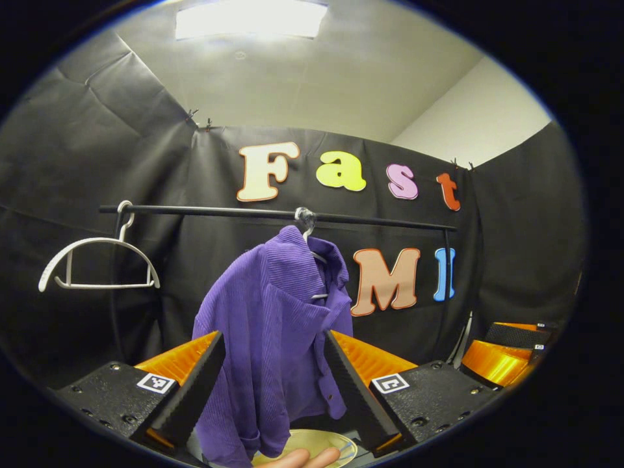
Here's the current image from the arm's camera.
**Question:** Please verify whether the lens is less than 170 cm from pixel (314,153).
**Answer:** Yes

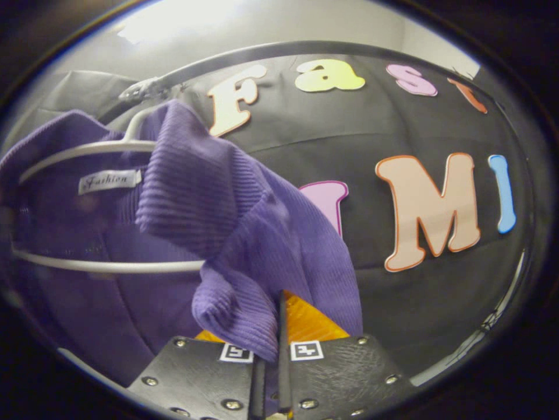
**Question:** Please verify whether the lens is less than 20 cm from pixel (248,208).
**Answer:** Yes

